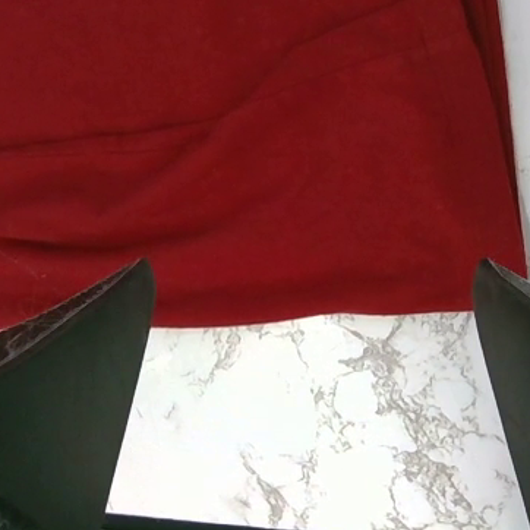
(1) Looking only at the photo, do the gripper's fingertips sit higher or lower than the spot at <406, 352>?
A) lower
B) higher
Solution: B
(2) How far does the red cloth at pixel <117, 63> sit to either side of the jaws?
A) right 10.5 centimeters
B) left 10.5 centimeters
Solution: B
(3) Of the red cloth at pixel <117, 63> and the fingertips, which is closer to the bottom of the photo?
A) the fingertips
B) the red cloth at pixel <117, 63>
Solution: A
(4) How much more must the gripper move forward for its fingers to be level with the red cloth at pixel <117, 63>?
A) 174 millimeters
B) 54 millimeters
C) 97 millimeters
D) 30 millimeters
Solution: A
